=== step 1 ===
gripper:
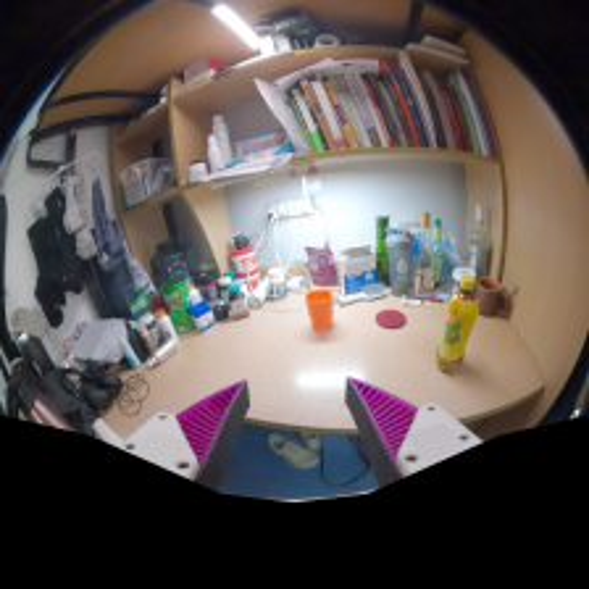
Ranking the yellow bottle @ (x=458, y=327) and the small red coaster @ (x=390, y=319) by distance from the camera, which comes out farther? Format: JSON {"value": "small red coaster"}
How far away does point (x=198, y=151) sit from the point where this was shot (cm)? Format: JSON {"value_cm": 64.2}
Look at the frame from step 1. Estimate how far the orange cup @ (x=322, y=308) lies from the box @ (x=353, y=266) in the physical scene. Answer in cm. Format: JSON {"value_cm": 24.5}
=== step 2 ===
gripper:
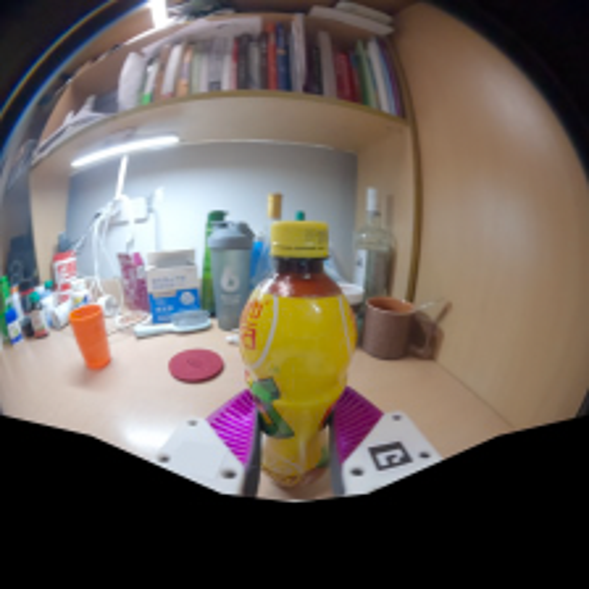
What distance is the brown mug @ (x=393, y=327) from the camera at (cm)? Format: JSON {"value_cm": 36.1}
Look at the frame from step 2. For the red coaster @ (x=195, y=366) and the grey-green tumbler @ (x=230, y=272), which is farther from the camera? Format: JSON {"value": "grey-green tumbler"}
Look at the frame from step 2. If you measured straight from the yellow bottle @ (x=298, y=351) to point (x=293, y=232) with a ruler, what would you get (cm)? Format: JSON {"value_cm": 4.5}
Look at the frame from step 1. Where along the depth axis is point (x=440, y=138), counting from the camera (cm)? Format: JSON {"value_cm": 41.3}
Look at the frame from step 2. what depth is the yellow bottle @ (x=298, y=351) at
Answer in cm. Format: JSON {"value_cm": 8.2}
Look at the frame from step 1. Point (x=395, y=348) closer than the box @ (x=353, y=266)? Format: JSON {"value": true}
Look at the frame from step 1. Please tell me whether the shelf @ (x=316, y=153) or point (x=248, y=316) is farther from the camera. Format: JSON {"value": "point (x=248, y=316)"}
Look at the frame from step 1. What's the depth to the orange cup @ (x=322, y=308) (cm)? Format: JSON {"value_cm": 59.6}
